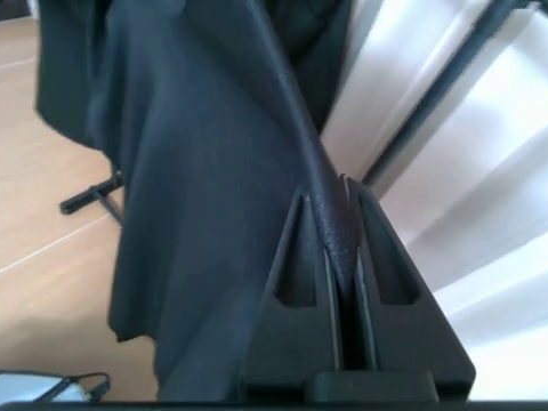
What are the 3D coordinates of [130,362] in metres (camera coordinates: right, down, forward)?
(-0.398, 0.439, 1.053)

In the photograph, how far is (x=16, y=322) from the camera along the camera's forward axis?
102.5cm

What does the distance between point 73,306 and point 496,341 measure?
1102mm

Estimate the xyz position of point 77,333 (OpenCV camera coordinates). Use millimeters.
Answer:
(-542, 356, 1053)

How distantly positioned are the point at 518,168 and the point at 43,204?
4.339ft

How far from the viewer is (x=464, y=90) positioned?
538mm

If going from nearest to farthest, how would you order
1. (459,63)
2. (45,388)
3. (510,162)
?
(459,63)
(510,162)
(45,388)

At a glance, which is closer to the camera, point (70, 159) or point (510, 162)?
point (510, 162)

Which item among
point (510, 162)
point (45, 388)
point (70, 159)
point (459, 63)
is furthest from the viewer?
point (70, 159)

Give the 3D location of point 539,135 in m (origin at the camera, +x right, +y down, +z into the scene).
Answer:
(0.411, -0.109, 0.532)

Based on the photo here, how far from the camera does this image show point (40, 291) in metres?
1.08

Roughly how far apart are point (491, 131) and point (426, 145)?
0.347 feet

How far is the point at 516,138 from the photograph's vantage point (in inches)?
22.12

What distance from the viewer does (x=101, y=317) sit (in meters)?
1.09

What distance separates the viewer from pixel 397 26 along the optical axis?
566 millimetres

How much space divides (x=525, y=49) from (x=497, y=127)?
13.6 centimetres

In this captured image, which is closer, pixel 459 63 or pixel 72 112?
pixel 459 63

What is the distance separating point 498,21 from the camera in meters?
0.30

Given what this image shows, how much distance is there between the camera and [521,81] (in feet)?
1.62

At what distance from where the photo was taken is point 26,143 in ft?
4.40

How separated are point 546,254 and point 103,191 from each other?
1.28 m

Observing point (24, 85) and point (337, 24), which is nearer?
point (337, 24)

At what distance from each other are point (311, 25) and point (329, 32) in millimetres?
42
